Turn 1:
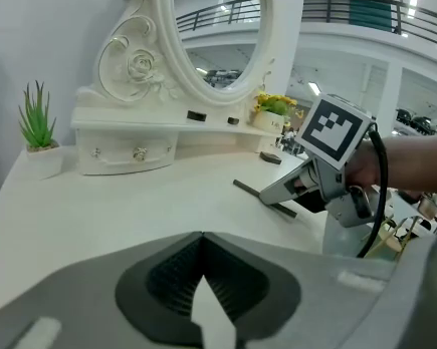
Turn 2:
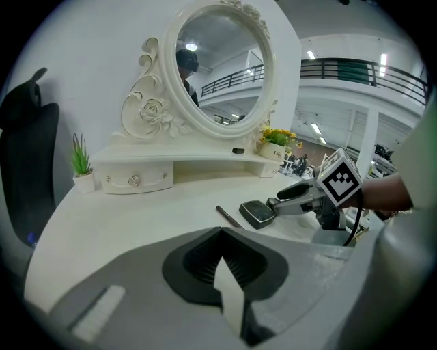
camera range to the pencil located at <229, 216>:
19.5 cm
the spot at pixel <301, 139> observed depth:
364.2 cm
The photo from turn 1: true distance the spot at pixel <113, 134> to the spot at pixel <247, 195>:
24.6 cm
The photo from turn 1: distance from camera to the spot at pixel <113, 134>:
18.0 cm
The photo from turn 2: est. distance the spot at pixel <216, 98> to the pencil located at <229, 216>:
564.0 cm
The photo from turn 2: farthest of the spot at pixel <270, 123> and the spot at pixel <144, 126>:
the spot at pixel <270, 123>
